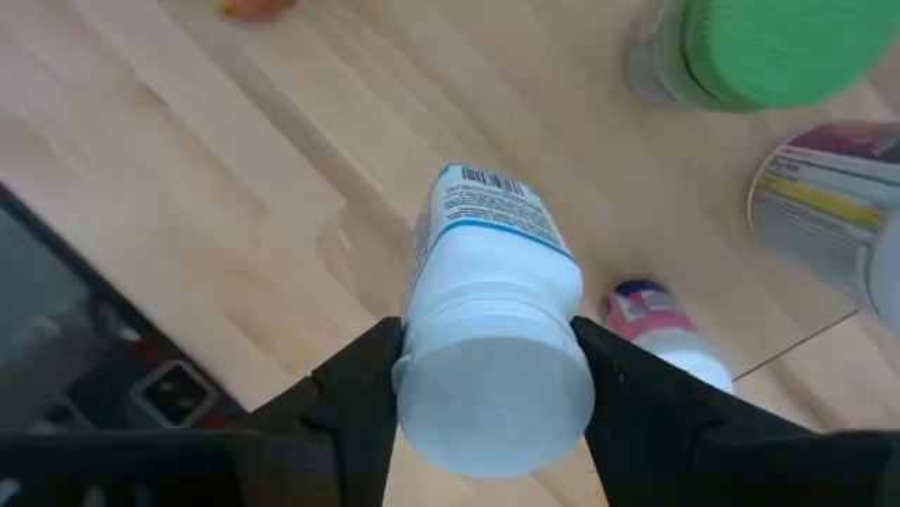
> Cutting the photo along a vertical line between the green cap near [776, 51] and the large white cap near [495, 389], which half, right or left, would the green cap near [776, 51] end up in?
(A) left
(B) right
(B)
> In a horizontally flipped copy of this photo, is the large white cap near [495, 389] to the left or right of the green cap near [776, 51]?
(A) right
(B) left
(A)
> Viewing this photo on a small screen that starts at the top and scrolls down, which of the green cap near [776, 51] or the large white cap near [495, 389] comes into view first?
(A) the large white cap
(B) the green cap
(B)
